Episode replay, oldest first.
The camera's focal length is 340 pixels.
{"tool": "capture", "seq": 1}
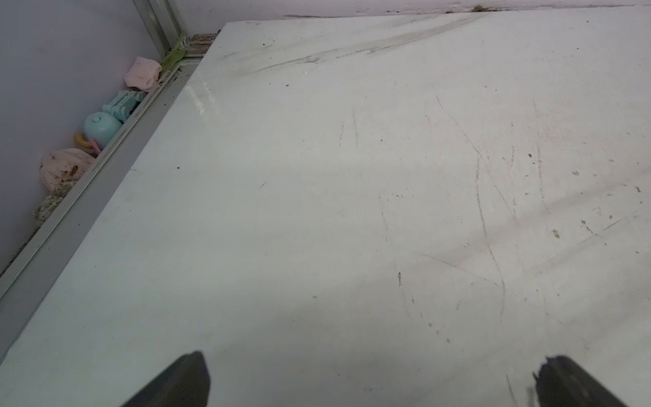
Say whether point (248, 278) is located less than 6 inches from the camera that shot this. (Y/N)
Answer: N
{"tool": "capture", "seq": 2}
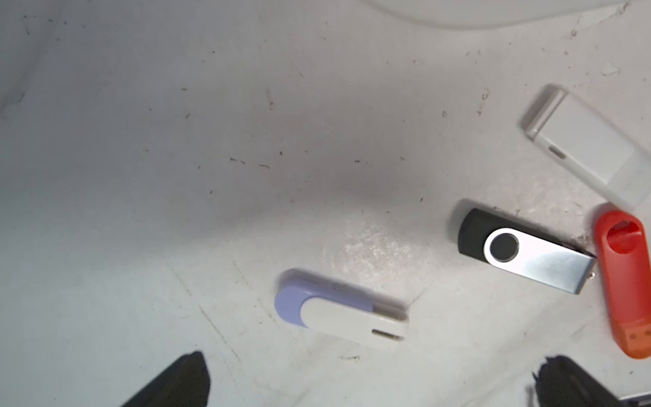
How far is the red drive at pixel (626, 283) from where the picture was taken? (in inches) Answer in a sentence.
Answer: From the lens, the red drive at pixel (626, 283) is about 5.0 inches away.
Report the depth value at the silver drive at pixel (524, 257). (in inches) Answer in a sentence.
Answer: The z-distance from the camera to the silver drive at pixel (524, 257) is 5.1 inches.
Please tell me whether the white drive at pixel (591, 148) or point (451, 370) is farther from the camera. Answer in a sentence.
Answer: For the white drive at pixel (591, 148) versus point (451, 370), the deeper object is point (451, 370).
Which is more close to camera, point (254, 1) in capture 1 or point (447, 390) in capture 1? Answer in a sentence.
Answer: For point (254, 1) in capture 1 versus point (447, 390) in capture 1, closer to the camera is point (447, 390) in capture 1.
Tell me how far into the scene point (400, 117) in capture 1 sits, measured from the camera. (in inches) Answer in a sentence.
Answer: The distance from the camera to point (400, 117) in capture 1 is 10.8 inches.
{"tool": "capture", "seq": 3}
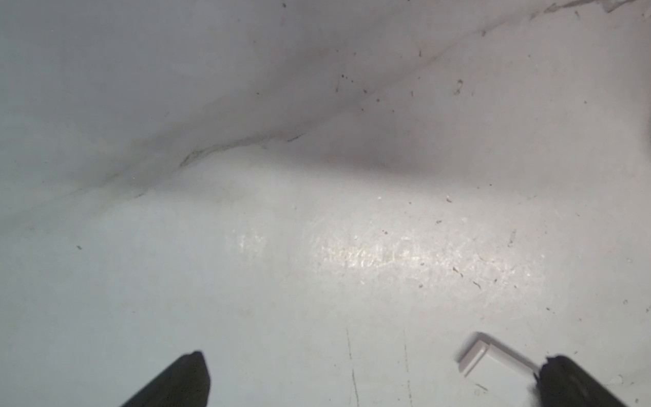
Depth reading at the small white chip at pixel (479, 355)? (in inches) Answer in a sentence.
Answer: The small white chip at pixel (479, 355) sits 6.6 inches from the camera.
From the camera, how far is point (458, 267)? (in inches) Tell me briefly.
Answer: The camera sees point (458, 267) at a depth of 6.1 inches.
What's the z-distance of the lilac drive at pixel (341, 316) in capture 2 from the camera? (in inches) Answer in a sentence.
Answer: By my estimate, the lilac drive at pixel (341, 316) in capture 2 is 6.2 inches from the camera.
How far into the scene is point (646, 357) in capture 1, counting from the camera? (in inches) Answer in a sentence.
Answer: The camera sees point (646, 357) in capture 1 at a depth of 5.7 inches.
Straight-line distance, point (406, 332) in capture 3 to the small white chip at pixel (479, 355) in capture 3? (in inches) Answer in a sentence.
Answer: The real-world distance between point (406, 332) in capture 3 and the small white chip at pixel (479, 355) in capture 3 is approximately 1.6 inches.
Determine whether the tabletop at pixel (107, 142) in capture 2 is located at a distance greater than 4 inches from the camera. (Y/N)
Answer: Y
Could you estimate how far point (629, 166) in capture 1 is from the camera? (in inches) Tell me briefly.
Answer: Point (629, 166) in capture 1 sits 8.1 inches from the camera.
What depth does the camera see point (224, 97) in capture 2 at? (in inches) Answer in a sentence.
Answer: Point (224, 97) in capture 2 lies at roughly 5.7 inches from the camera.
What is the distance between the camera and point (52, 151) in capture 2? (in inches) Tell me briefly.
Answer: The camera depth at point (52, 151) in capture 2 is 6.6 inches.
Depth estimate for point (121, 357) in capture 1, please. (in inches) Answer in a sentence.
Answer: Along the camera's viewing axis, point (121, 357) in capture 1 is 7.8 inches out.
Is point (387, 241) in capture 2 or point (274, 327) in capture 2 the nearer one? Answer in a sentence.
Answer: Weighing point (387, 241) in capture 2 against point (274, 327) in capture 2 for camera distance, the nearer is point (387, 241) in capture 2.
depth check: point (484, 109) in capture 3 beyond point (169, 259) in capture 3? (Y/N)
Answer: N
